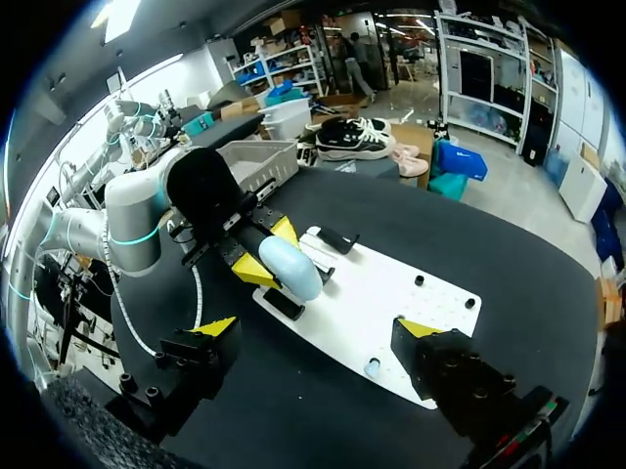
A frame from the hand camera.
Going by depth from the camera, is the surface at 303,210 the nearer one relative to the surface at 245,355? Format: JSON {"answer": false}
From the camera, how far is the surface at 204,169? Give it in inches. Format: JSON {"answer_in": 6.7}
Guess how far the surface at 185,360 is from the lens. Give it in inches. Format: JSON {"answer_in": 2.1}
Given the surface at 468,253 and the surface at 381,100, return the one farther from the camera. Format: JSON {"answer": "surface at 381,100"}
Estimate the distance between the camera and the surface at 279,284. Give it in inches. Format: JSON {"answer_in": 6.0}
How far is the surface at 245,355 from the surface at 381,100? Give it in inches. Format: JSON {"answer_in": 171.4}
